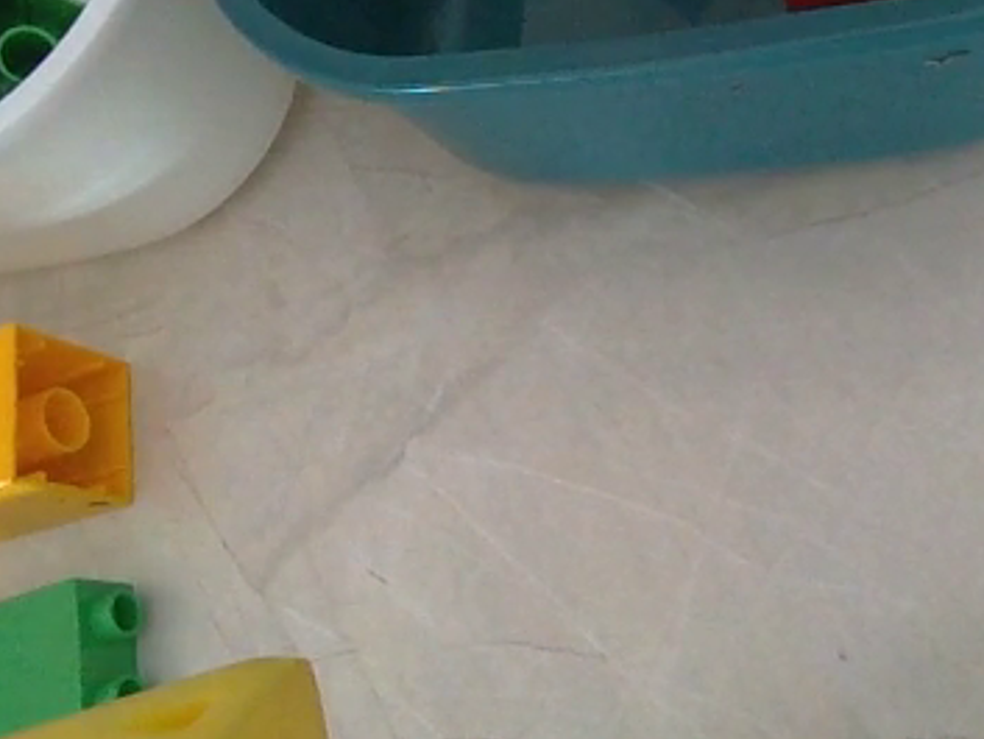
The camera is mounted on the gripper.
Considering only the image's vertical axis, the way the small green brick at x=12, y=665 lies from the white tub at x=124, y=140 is down.
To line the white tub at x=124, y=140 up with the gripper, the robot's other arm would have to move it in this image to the right.
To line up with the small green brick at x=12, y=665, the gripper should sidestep left.
